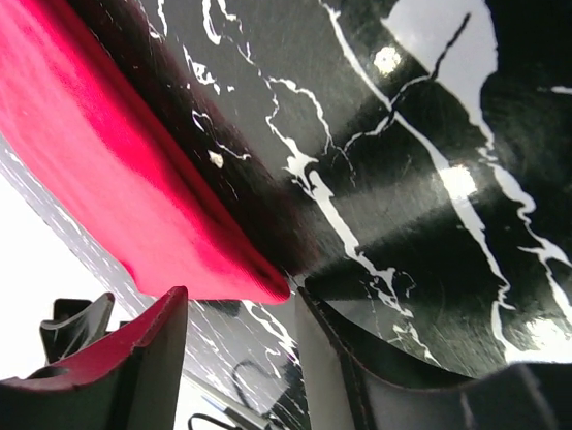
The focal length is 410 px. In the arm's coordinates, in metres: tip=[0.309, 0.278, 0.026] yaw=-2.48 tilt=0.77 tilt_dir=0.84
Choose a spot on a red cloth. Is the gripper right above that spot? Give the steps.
Red cloth: pixel (18, 54)
Where the gripper would land: (249, 289)
Gap right in the picture: about -0.102 m
Gap up in the picture: about 0.056 m
Picture right, in the arm's axes = (cos(yaw), sin(yaw)) = (cos(-2.48), sin(-2.48)) = (-0.789, -0.614)
Picture up, in the arm's axes = (-sin(yaw), cos(yaw)) = (0.614, -0.789)
Move = gap right * picture right + gap up * picture up = -0.102 * (-0.789, -0.614) + 0.056 * (0.614, -0.789) = (0.115, 0.018) m
New position = tip + move = (0.309, 0.278) + (0.115, 0.018) = (0.424, 0.296) m
Distance to move = sqrt(0.115^2 + 0.018^2) = 0.116 m
Lined up (within 0.02 m)? 0.116 >= 0.02, so no
